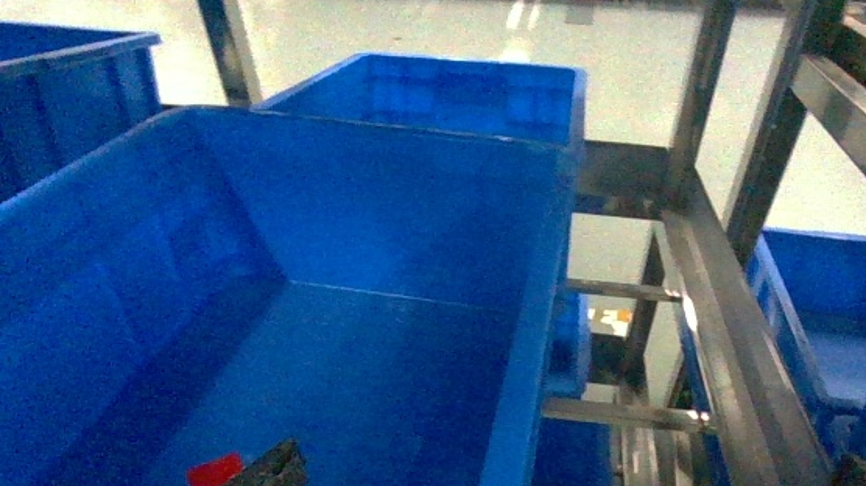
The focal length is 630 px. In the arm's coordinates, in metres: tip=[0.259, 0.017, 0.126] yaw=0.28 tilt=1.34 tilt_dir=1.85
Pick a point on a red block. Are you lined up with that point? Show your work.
Red block: at (206, 477)
Going straight down, the gripper lands: below the image
Gap right in the image ≈ -0.189 m
Gap up in the image ≈ 0.148 m
Image right, in the arm's axes = (cos(yaw), sin(yaw)) = (cos(0.28), sin(0.28)) = (0.961, 0.276)
Image up, in the arm's axes = (-sin(yaw), cos(yaw)) = (-0.276, 0.961)
Move = gap right × image right + gap up × image up = -0.189 × (0.961, 0.276) + 0.148 × (-0.276, 0.961) = (-0.222, 0.090) m
New position = tip + move = (0.259, 0.017) + (-0.222, 0.090) = (0.037, 0.107) m
Length of the move = √((-0.222)² + 0.090²) = 0.240 m
Lined up (within 0.02 m)? 0.240 ≥ 0.02, so no
